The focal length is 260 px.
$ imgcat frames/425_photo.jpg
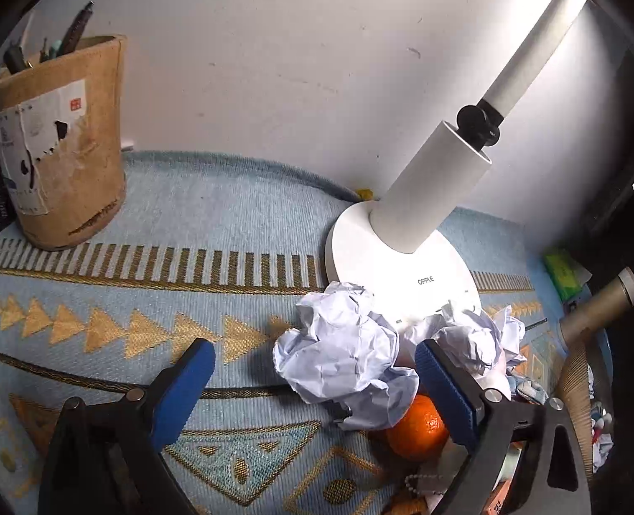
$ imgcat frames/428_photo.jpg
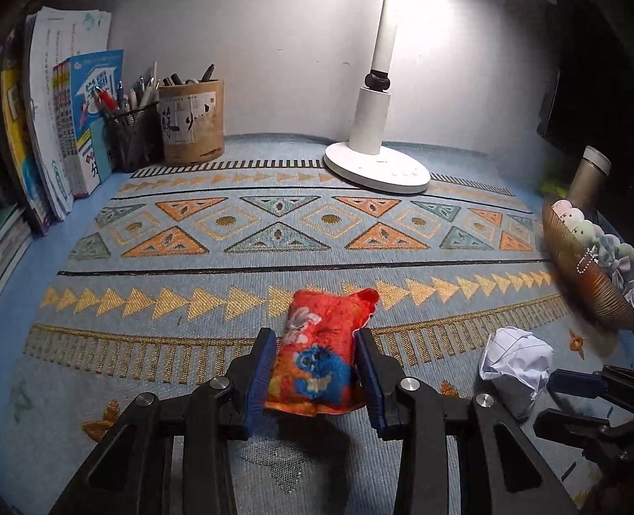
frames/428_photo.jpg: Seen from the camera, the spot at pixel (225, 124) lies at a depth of 370 mm.
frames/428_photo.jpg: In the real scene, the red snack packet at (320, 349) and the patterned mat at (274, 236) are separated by 129 mm, point to point.
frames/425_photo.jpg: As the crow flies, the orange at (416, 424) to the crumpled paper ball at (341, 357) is 56 mm.
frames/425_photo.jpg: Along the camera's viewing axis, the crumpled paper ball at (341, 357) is 99 mm out.
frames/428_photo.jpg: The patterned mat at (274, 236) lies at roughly 219 mm from the camera.
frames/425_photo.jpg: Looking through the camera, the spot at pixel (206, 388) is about 105 mm away.
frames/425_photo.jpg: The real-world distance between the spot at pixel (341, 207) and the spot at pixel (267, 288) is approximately 112 mm.
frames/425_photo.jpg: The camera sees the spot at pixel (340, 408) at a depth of 124 mm.
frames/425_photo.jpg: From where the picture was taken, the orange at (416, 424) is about 99 mm away.
